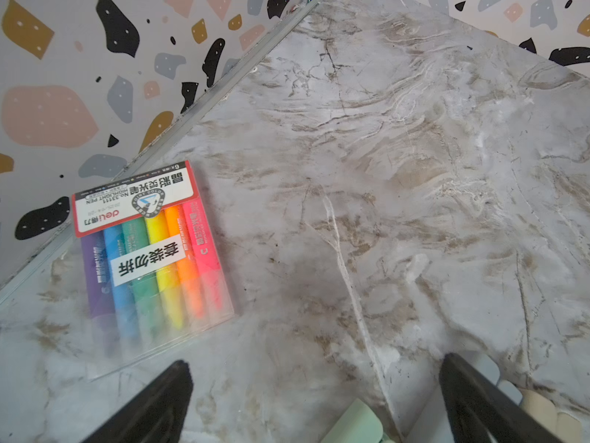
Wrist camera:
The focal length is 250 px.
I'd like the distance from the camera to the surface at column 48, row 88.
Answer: 8.6 inches.
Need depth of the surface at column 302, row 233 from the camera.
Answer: 8.5 inches.
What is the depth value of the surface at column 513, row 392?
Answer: 6.0 inches.
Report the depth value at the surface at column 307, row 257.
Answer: 8.2 inches.
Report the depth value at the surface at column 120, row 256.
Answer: 7.7 inches.
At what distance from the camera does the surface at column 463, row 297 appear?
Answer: 7.6 inches.
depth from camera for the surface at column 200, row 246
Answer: 7.8 inches.
